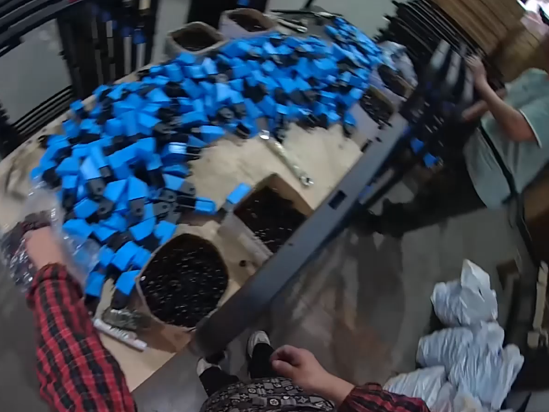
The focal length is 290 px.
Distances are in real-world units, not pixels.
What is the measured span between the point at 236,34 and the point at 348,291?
1.297m

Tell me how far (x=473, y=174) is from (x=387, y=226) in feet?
2.355

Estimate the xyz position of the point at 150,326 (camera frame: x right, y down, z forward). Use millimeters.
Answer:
(-220, 223, 452)

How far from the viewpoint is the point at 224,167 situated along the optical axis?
63.0cm

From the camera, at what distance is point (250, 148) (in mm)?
674

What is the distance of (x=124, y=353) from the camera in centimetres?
42.2

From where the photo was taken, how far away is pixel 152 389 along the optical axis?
3.636ft

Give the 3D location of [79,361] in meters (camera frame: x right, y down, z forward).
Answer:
(-0.204, 0.173, 0.223)

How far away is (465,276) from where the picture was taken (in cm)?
146.9

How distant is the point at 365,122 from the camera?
0.772 meters

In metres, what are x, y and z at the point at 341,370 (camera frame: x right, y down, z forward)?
(0.417, 0.882, 1.362)

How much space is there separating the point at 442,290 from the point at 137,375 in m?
1.894

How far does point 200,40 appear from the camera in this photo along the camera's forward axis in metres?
0.704

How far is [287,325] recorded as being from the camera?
50.41 inches

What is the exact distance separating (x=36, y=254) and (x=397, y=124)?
2.156ft

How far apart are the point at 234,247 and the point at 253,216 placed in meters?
0.079

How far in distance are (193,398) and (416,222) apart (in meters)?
1.566

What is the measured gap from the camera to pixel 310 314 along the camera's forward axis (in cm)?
134.6
